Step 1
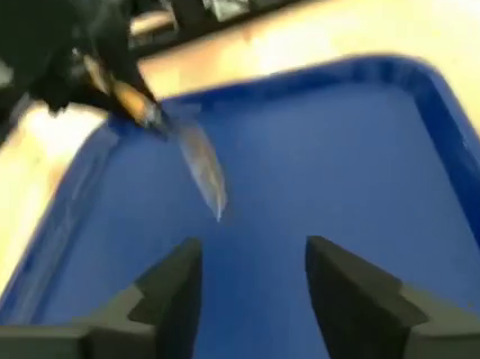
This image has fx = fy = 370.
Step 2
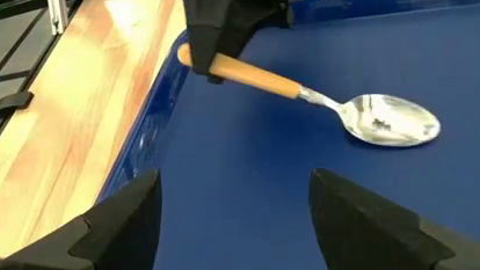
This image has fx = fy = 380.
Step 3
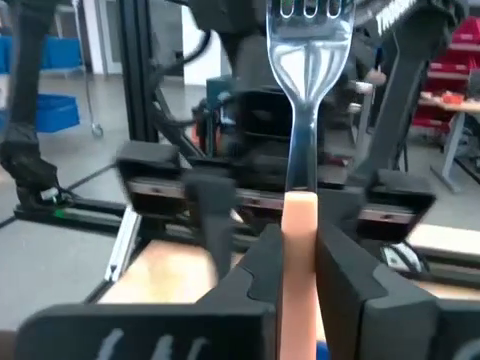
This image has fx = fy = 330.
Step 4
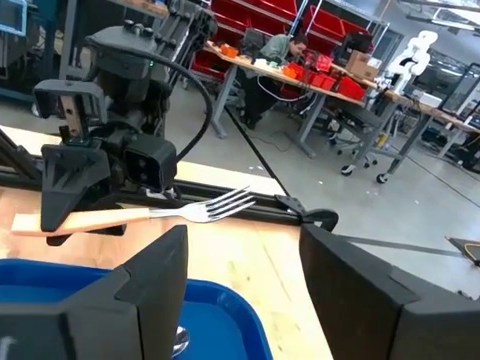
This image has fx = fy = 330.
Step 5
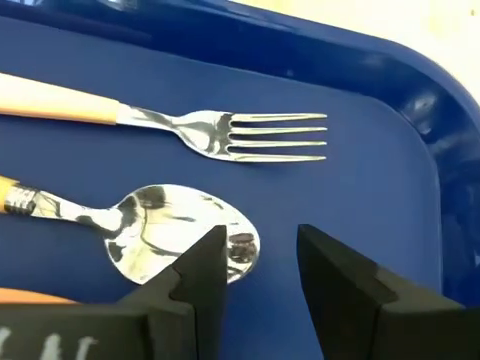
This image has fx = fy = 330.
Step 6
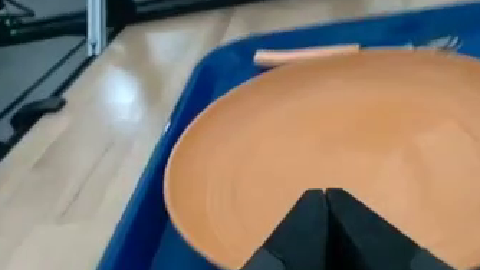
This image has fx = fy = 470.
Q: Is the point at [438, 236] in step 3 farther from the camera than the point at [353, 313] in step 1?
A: yep
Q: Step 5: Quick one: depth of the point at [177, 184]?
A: 14.1 cm
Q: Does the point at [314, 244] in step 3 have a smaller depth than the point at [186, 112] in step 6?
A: yep
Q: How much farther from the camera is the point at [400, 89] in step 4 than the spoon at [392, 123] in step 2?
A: 309.9 cm
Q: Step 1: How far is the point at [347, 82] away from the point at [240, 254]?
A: 20.8 cm
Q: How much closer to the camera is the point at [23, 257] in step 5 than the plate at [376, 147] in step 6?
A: 19.7 cm
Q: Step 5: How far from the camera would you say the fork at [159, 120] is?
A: 14.2 cm
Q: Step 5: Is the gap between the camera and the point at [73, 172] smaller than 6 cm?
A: nope
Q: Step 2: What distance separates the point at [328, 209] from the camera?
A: 9.6 cm
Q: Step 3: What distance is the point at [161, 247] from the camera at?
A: 55.5 cm
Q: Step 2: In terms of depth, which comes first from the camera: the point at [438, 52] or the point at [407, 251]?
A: the point at [407, 251]
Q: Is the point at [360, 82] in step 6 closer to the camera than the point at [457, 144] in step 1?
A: nope
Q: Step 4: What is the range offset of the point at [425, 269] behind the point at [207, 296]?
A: 224.2 cm
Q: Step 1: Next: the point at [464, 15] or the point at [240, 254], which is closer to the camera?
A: the point at [240, 254]
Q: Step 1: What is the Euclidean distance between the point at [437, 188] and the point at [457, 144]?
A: 3.2 cm
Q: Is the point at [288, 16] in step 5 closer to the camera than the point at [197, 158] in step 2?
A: yep
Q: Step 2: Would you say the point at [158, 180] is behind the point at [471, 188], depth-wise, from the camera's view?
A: nope
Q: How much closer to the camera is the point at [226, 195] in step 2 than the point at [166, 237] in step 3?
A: 28.5 cm
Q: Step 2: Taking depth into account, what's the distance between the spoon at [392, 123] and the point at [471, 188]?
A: 6.2 cm
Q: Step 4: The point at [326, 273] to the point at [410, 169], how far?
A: 553.4 cm
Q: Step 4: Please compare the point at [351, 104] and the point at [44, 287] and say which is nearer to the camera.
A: the point at [44, 287]
